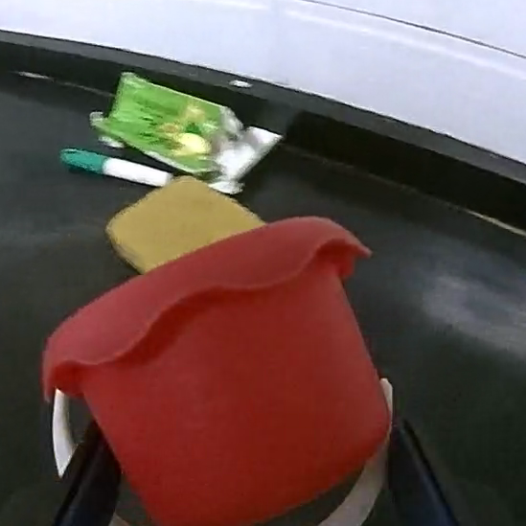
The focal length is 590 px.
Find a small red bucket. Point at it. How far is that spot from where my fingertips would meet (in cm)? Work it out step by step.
Where the fingertips would meet: at (263, 452), depth ≈ 12.9 cm
Small red bucket: at (229, 381), depth ≈ 9.7 cm
Ahead = object depth - fingertip depth = 9.7 - 12.9 = -3.2 cm
Right of the fingertips ≈ -0.6 cm
Down from the fingertips ≈ -2.1 cm
Straight-line distance = √(ahead² + right² + down²) = √((-3.2)² + (-0.6)² + (-2.1)²) = 3.9 cm
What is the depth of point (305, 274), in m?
0.105
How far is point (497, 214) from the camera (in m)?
0.359
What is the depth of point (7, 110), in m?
0.508
